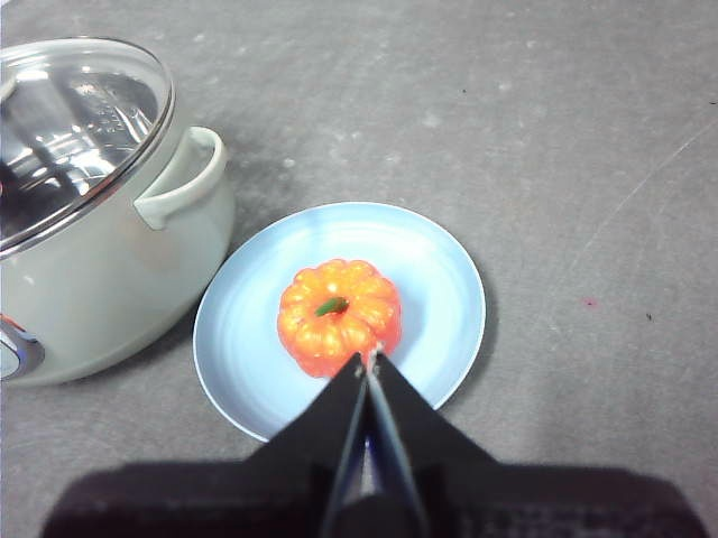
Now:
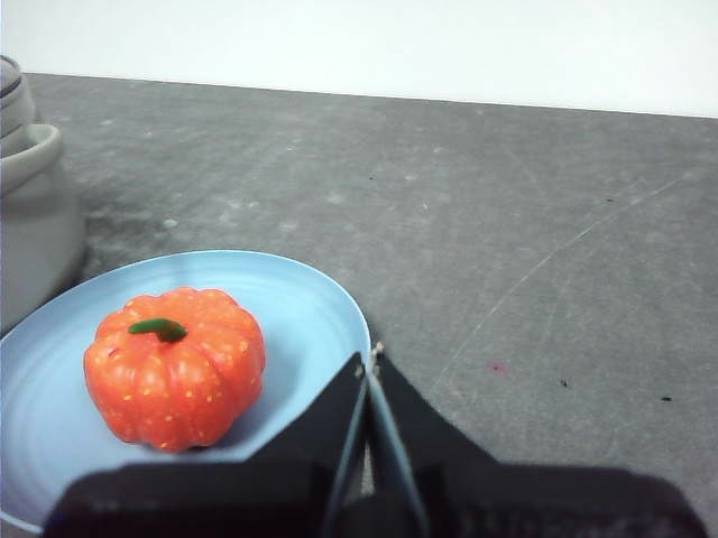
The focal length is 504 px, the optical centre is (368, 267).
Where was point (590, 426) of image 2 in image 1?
[668, 355]
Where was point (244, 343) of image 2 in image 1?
[390, 310]
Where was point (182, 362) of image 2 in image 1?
[350, 329]
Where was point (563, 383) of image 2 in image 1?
[648, 317]
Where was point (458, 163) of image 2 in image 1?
[553, 61]
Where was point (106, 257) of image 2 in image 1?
[247, 204]
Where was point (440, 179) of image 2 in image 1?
[535, 86]
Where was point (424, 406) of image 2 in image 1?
on the gripper
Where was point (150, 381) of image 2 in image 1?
[331, 343]
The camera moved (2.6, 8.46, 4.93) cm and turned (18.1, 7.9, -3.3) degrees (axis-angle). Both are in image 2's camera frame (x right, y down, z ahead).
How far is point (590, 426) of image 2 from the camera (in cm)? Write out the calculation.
Same point in image 1: (668, 355)
Lens distortion: small
Corrected for the turn = (668, 355) rotated by (-18.1, -7.9, 3.3) degrees = (598, 538)
Shift in y = 538 - 426 = 112 px
Pixels from centre = 538 - 267 = 271 px
Depth = (focal length * move down - pixels from centre * move ahead) / shift = (504 * 8.46 - 271 * 4.93) / 112 = (4263.84 - 1336.03) / 112 = 2927.81 / 112 = 26.1 cm
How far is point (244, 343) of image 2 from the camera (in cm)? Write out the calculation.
Same point in image 1: (390, 310)
Lens distortion: small
Corrected for the turn = (390, 310) rotated by (-18.1, -7.9, 3.3) degrees = (311, 481)
Shift in y = 481 - 343 = 138 px
Pixels from centre = 481 - 267 = 214 px
Depth = (focal length * move down - pixels from centre * move ahead) / shift = (504 * 8.46 - 214 * 4.93) / 138 = (4263.84 - 1055.02) / 138 = 3208.82 / 138 = 23.3 cm
